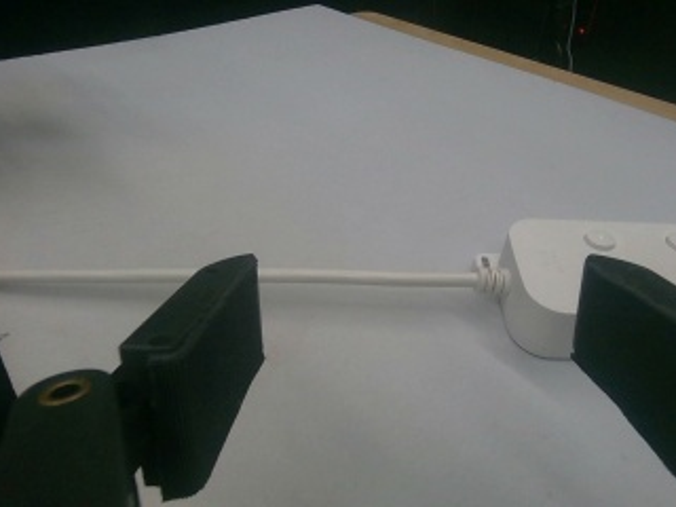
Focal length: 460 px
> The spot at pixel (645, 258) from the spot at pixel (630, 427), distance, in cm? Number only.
8
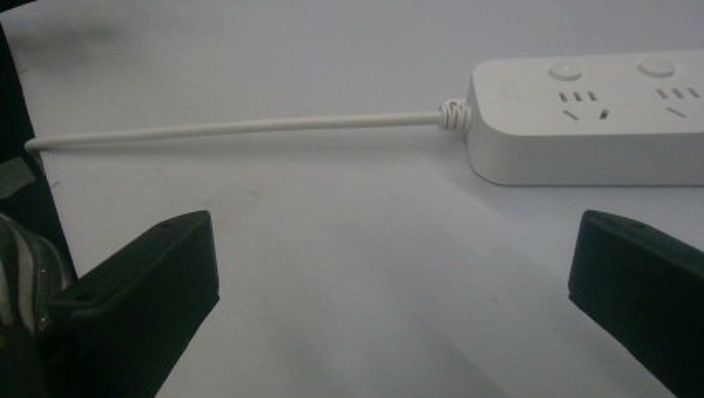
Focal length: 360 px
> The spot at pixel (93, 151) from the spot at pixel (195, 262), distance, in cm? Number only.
20
